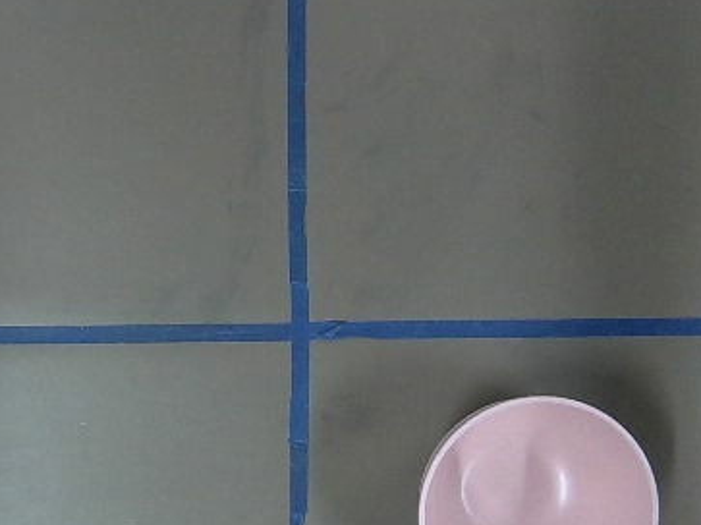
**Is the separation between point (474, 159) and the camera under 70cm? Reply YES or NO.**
YES

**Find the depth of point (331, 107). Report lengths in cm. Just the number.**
48.3

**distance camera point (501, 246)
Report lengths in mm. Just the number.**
497

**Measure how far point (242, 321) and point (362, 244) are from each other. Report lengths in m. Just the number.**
0.076

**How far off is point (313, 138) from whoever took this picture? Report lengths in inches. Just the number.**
19.0

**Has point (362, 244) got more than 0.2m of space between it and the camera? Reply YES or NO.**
YES

